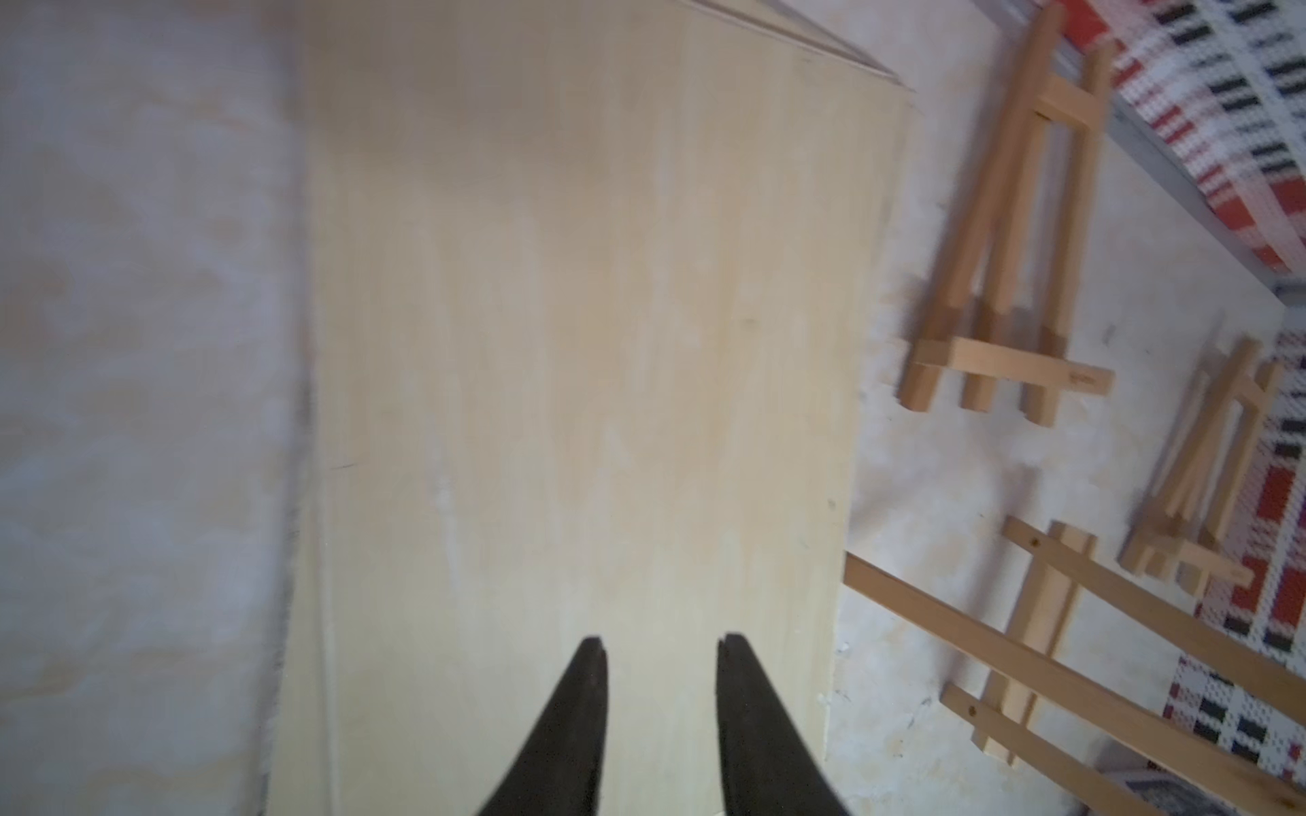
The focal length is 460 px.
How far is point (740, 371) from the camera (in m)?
0.272
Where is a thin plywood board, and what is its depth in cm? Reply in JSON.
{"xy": [600, 185], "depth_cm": 23.1}
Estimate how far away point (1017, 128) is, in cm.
32.2
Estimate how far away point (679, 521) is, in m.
0.270
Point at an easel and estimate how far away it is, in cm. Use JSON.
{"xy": [1045, 100], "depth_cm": 33.4}
